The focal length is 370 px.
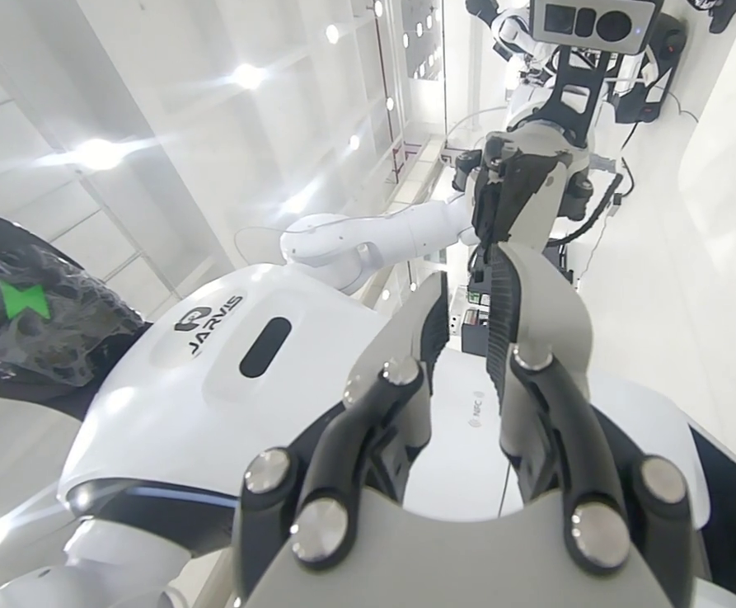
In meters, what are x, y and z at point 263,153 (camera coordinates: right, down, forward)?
(-1.137, -1.758, 4.545)

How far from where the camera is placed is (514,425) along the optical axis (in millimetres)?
84

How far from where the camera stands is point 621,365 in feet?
8.300

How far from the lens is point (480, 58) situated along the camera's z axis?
16.245 ft

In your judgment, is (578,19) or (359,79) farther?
(359,79)

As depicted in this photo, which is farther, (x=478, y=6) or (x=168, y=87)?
(x=168, y=87)

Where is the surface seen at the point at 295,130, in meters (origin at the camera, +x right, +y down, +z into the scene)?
(-0.846, -2.185, 4.785)

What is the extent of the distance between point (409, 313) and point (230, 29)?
190.17 inches

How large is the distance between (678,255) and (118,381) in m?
2.502

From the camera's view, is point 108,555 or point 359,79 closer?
point 108,555

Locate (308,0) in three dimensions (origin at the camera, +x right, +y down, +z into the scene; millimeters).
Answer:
(-673, -3638, 4404)

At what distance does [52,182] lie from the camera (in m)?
3.261

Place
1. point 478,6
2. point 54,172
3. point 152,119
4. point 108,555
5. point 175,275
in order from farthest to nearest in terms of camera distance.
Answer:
point 175,275, point 152,119, point 54,172, point 478,6, point 108,555

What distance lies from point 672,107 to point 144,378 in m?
3.242

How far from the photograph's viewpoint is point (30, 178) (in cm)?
316.7

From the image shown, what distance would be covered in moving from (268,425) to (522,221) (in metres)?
0.298

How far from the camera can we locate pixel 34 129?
3099 mm

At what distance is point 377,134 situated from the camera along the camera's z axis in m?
6.029

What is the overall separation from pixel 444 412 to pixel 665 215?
2.610 metres

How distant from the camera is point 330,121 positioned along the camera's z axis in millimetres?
5183

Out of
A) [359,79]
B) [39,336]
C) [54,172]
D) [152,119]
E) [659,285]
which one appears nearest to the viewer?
[39,336]

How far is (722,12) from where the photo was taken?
1.403 m

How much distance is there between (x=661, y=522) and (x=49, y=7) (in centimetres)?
415.5
